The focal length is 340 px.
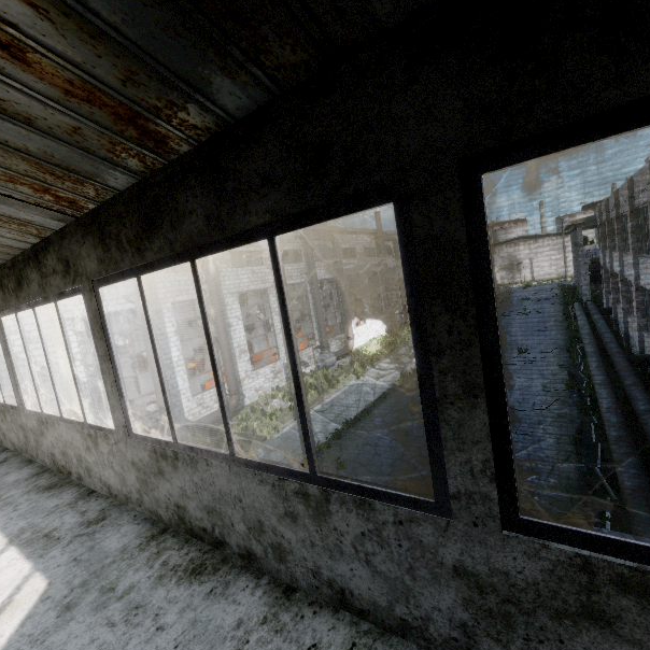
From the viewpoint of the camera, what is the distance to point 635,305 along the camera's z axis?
16.3 m

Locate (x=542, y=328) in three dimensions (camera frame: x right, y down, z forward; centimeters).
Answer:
(1744, 29, 2808)

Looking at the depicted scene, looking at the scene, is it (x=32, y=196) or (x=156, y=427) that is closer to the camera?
(x=32, y=196)

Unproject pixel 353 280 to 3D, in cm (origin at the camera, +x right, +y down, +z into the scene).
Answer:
(289, -465, 3577)

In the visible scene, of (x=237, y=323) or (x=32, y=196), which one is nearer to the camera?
(x=32, y=196)

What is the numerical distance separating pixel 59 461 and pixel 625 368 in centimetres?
1814

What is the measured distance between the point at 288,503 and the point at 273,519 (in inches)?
9.1

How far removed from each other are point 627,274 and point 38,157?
80.4 ft

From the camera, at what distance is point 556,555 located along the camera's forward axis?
54.7 inches

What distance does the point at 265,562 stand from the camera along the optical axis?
8.06 ft

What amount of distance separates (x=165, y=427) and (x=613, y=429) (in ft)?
54.4

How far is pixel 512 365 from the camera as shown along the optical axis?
2055cm

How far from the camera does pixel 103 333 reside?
10.4ft

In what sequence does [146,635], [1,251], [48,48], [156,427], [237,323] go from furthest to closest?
[237,323], [156,427], [1,251], [146,635], [48,48]

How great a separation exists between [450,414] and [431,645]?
4.24 feet

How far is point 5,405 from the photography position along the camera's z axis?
221 inches

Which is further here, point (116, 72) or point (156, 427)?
point (156, 427)

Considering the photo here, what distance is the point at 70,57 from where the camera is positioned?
57.6 inches

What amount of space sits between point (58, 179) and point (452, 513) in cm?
325

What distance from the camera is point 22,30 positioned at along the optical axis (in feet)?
4.40

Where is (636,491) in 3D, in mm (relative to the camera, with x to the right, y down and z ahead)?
(6504, 3475, 7409)

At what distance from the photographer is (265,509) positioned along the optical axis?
7.68 ft

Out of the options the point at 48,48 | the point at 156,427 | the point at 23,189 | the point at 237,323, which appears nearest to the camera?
the point at 48,48
